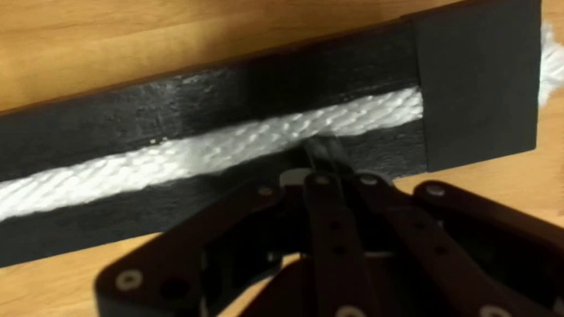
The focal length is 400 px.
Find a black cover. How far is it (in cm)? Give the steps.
Pixel: (479, 81)
Endpoints: (420, 85), (540, 73)
Size in the image = √((540 − 420)² + (85 − 73)²) = 121 px
Real size ≈ 5.0 cm
Distance = focal length × real size ÷ size in the image = 400 × 5.0 ÷ 121 = 16.5 cm
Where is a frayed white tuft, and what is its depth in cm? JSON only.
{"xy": [556, 65], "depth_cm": 17.0}
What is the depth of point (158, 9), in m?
0.203
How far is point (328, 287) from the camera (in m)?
0.074
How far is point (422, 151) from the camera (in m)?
0.175
